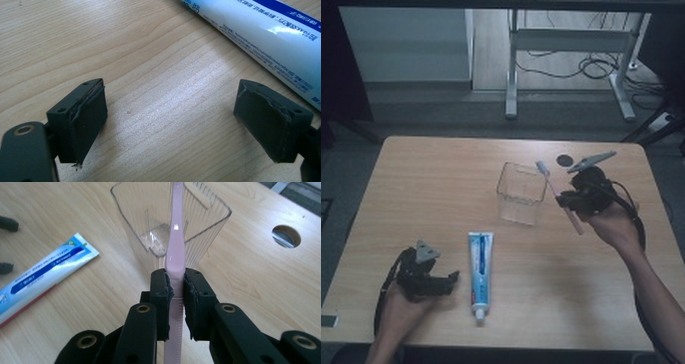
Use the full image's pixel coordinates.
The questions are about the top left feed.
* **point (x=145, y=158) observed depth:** 94 mm
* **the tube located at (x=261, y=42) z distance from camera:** 105 mm
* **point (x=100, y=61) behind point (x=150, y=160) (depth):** 27 mm
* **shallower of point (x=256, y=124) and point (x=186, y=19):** point (x=256, y=124)
